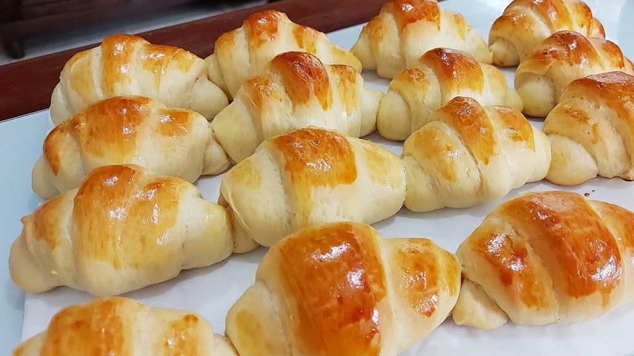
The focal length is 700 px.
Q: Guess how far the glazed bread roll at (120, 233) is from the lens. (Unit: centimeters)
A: It's 31.8cm away.
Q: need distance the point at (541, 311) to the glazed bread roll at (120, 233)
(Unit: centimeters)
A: Around 19.1cm.
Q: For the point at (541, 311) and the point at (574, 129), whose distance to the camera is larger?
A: It's the point at (574, 129).
